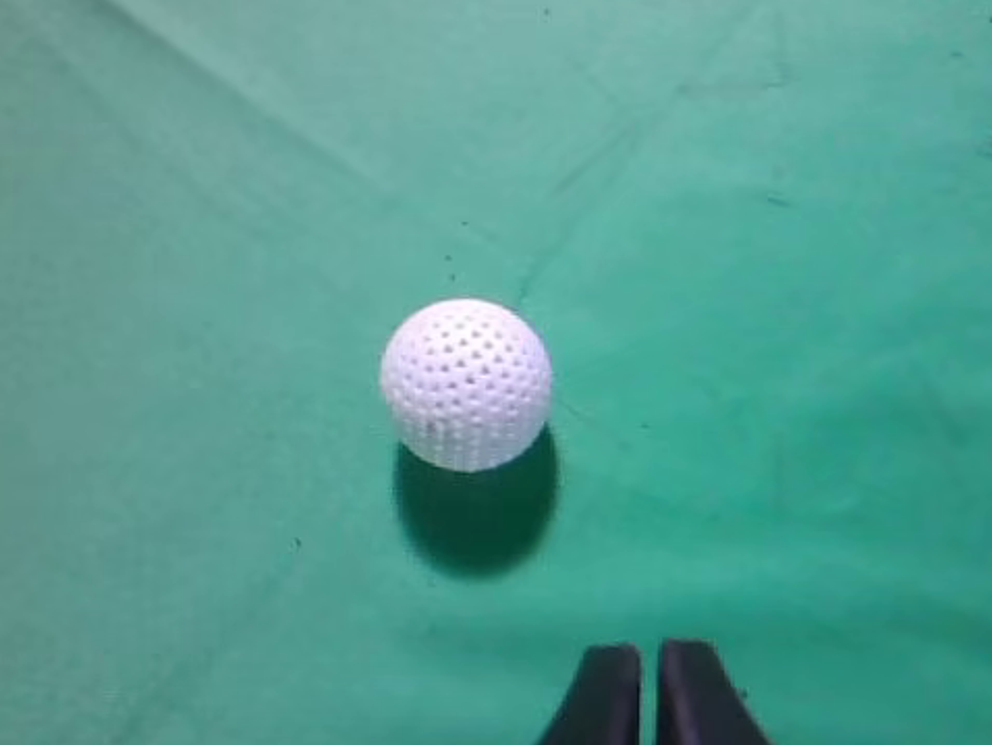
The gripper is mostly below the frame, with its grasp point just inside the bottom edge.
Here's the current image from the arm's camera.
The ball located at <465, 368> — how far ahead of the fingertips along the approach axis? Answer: 0.113 metres
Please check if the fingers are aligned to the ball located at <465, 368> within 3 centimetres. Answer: No
